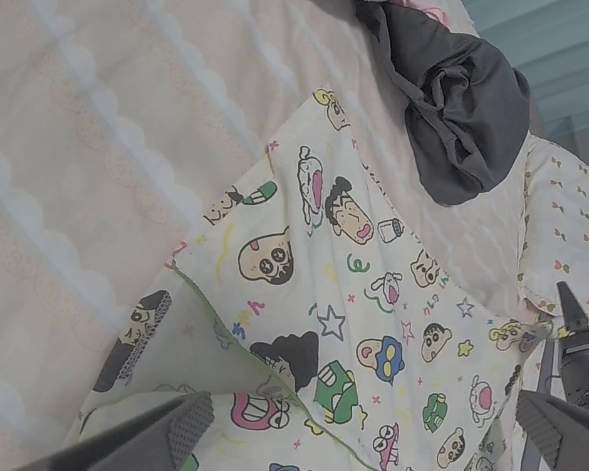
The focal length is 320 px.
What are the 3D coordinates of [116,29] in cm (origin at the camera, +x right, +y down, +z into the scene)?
(-12.9, -14.0, 19.6)

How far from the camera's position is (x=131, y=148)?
7.76 inches

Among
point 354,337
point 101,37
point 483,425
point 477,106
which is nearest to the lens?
point 101,37

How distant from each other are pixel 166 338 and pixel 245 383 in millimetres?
59

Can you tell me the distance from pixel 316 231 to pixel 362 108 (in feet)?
0.59

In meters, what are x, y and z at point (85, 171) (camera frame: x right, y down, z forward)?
(-0.123, -0.037, 0.178)

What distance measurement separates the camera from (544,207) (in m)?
0.70

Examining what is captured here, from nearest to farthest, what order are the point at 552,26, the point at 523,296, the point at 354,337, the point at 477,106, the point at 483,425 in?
the point at 354,337
the point at 477,106
the point at 483,425
the point at 523,296
the point at 552,26

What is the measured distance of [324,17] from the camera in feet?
1.12

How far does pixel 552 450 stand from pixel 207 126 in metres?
0.26

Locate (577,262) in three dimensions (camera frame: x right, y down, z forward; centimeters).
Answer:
(67.7, 6.7, 59.7)

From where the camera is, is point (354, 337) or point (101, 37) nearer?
point (101, 37)

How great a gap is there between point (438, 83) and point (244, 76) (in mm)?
218

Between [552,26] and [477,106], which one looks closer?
[477,106]

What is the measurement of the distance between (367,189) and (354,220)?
0.138 ft

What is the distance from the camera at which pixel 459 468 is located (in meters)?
0.33

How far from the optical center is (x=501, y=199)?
604mm

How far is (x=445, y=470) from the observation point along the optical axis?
320mm

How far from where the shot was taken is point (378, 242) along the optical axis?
31.0cm

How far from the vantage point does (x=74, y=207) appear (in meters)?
0.17

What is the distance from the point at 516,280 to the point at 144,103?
72.7 centimetres

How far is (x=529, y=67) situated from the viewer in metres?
1.05

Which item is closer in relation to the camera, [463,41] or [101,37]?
[101,37]
